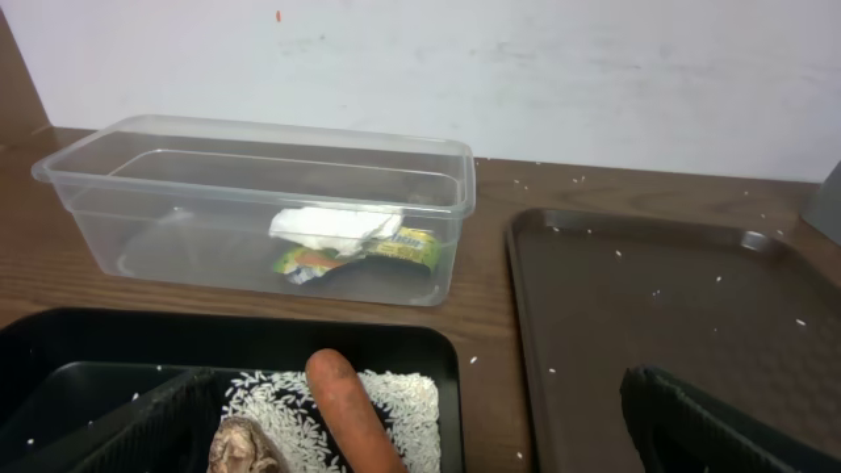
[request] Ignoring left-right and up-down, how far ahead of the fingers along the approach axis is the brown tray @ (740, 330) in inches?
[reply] The brown tray @ (740, 330) is 8.1 inches ahead.
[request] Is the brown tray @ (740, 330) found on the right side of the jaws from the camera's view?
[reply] yes
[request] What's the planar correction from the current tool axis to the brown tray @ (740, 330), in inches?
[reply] Move the gripper 10.2 inches right and 5.8 inches down.
